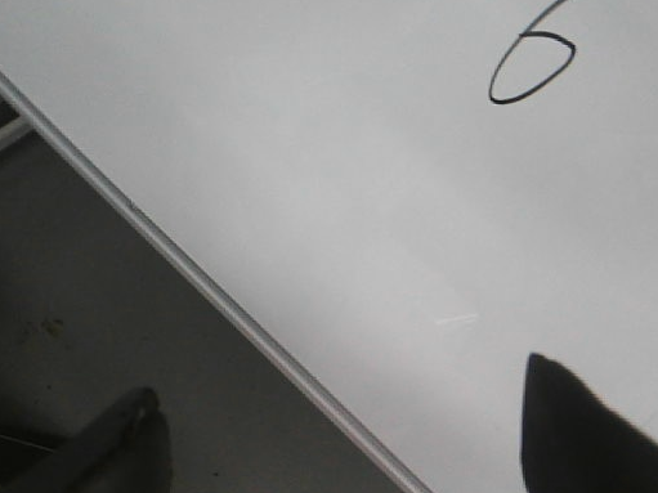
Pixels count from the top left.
Work out how far the surface at 47,202 is from the camera's viewpoint.
125.4 cm.
In this picture, how far from the camera is the surface at 352,219?
39.3 cm.
Need depth of the surface at 206,456 from the camera.
109.1 cm.
camera to the surface at 419,202 distance pls
36.5 cm.
From this vantage point, how far off is the surface at 36,263?
121.0 cm.
For this image, determine the depth of the surface at 471,325.
37.0 cm.
